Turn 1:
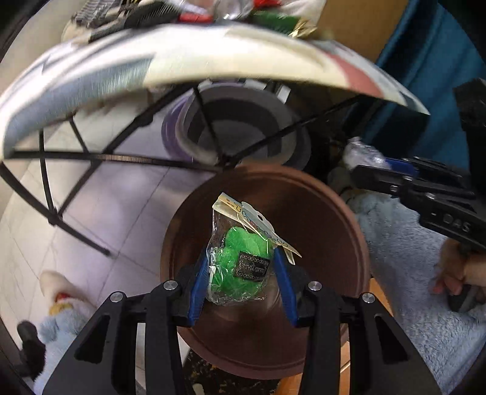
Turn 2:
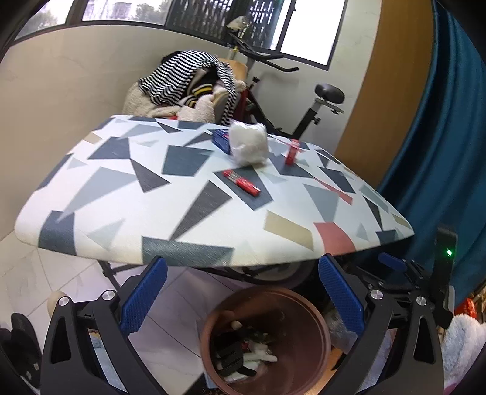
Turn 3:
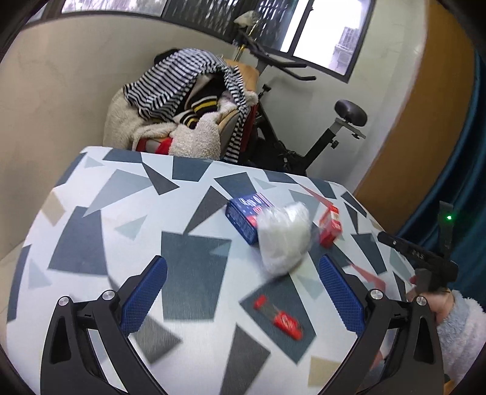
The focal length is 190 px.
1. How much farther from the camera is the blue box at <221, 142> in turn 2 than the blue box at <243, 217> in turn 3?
153 mm
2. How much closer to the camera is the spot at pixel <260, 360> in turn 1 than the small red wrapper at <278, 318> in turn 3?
60 mm
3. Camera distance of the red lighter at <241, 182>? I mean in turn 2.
351 mm
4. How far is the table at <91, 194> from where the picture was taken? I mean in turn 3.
277 mm
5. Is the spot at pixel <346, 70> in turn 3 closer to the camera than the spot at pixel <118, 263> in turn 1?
No
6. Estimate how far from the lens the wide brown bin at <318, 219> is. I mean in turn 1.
275 mm
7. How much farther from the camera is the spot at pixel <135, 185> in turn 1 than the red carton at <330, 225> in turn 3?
204 mm
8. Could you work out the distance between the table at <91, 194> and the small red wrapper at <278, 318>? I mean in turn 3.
387 mm
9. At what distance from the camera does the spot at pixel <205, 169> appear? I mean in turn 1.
318 mm
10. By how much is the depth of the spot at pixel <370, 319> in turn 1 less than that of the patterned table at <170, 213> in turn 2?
206 mm
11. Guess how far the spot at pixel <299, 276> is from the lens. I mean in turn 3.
295 mm
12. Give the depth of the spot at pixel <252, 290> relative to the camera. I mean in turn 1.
113 mm
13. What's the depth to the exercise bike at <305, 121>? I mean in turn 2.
1088 mm
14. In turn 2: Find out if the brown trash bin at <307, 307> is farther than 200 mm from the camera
Yes
